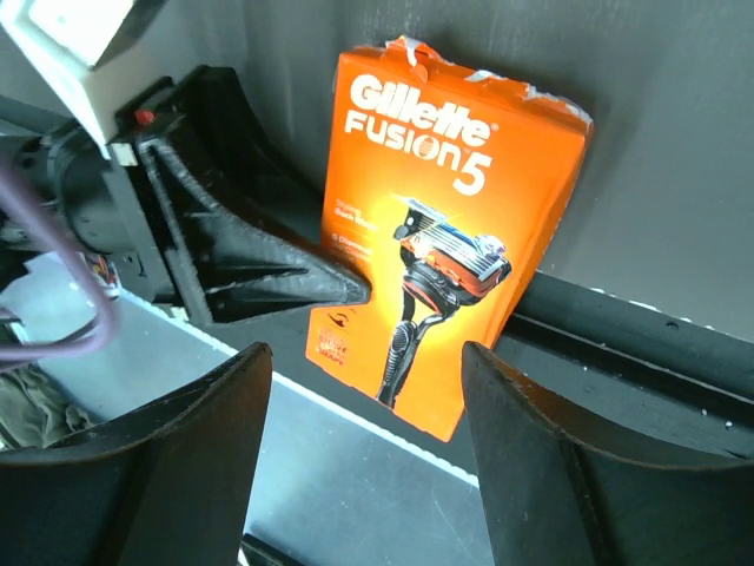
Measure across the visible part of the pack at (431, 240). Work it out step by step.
Real size: about 10.0 cm
Edges: (324, 198), (530, 280)
Size in pixels = sqrt((530 - 324)^2 + (280 - 198)^2) = 222 px
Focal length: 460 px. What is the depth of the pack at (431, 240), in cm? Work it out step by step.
Distance from the camera = focal length * real size / size in pixels = 460 * 10.0 / 222 = 20.7 cm
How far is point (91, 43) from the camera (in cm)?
16.0
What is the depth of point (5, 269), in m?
0.245
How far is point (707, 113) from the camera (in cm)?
15.0
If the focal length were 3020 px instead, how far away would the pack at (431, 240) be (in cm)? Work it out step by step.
Distance from the camera = focal length * real size / size in pixels = 3020 * 10.0 / 222 = 136.0 cm
